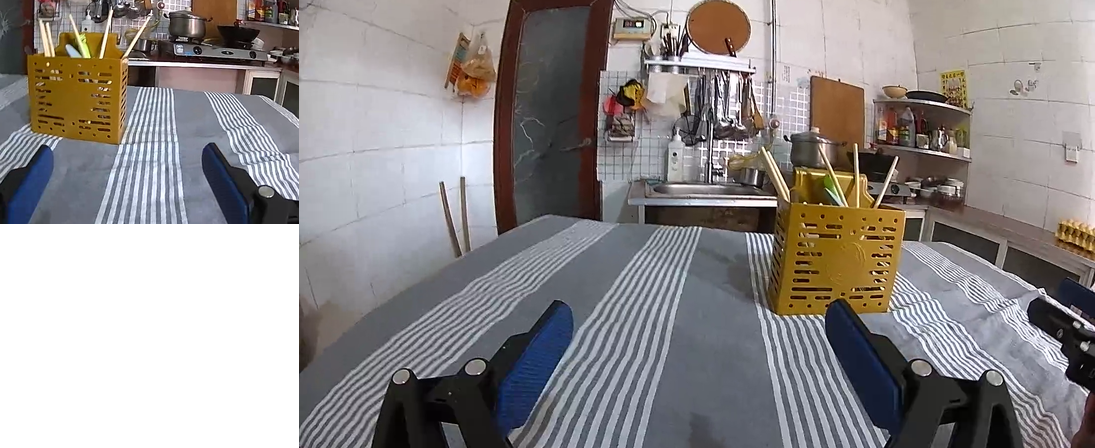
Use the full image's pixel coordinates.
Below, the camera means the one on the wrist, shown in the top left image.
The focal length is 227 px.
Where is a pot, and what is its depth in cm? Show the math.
Position in the image: (186, 25)
Endpoints: (168, 24), (206, 27)
Size in the image = √((206 − 168)² + (27 − 24)²) = 38 px
Physical size ≈ 24.1 cm
Distance = focal length × physical size / size in the image = 227 × 24.1 / 38 = 144.0 cm
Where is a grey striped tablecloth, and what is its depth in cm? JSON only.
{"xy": [151, 173], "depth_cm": 26.3}
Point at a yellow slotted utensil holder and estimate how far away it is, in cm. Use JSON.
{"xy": [78, 96], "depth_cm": 33.0}
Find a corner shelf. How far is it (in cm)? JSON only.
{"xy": [287, 27], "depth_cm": 141.7}
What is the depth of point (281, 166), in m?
0.25
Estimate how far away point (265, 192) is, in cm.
6.5
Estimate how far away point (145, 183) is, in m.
0.25
